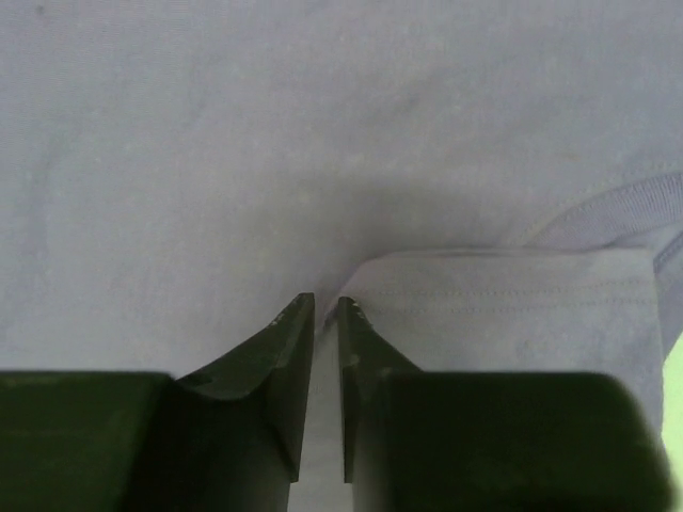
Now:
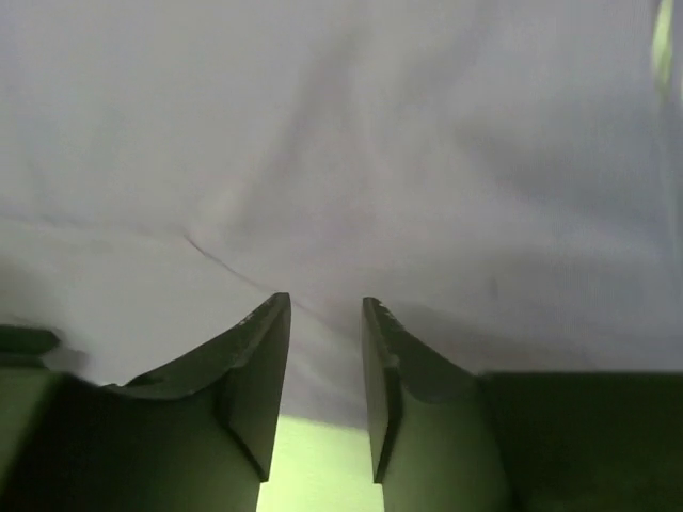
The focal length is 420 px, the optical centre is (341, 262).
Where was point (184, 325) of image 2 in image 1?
out of view
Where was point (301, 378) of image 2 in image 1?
out of view
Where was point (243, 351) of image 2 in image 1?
on the gripper
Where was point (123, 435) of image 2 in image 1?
on the gripper
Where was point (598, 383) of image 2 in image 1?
on the gripper
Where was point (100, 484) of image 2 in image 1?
on the gripper
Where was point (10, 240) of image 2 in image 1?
out of view
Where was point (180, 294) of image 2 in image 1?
out of view
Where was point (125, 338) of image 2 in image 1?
out of view
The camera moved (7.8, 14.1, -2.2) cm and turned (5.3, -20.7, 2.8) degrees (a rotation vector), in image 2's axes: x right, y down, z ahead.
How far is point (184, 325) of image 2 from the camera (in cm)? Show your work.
Match in image 1: out of view, so can't triangulate
Depth ≈ 23.6 cm
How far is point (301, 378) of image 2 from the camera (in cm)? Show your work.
Match in image 1: out of view, so can't triangulate
Depth ≈ 20.8 cm
